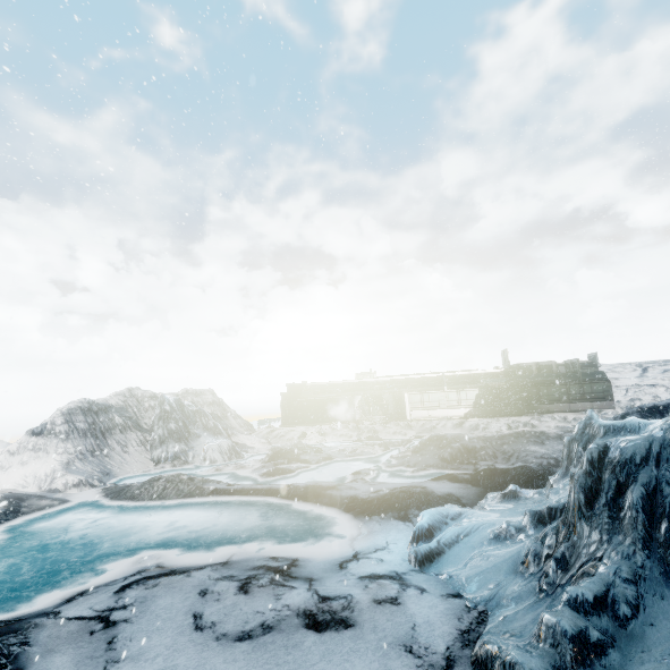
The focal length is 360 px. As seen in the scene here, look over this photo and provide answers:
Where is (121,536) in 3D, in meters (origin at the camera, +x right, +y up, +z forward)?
(-7.85, -7.52, 13.04)

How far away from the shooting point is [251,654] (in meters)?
5.96

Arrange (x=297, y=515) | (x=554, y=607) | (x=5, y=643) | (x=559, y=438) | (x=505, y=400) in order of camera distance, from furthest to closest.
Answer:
(x=505, y=400) > (x=559, y=438) > (x=297, y=515) > (x=5, y=643) > (x=554, y=607)

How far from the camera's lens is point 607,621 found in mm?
4469

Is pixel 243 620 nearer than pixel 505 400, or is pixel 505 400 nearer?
pixel 243 620

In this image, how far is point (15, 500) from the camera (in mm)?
16310

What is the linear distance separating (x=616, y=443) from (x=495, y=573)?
3487mm

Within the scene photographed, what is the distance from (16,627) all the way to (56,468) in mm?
16827

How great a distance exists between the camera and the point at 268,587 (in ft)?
25.3

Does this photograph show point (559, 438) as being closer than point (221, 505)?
No

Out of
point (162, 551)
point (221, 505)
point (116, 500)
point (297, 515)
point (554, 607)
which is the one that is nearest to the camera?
point (554, 607)

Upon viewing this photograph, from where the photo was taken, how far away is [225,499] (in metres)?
16.3

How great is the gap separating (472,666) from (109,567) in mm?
10058

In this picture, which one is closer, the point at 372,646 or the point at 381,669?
the point at 381,669

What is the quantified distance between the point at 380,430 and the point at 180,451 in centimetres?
1717

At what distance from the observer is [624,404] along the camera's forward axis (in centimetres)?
3465

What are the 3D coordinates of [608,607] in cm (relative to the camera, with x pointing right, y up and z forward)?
(350, -352, 458)

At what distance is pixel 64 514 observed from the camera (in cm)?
1606

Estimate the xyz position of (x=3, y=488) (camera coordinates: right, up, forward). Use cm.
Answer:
(-1877, -882, 2009)

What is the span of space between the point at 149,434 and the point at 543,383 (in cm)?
3556

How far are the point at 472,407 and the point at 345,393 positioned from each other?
1305 centimetres

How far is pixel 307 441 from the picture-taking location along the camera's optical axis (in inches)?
1267

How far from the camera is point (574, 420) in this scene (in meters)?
30.7
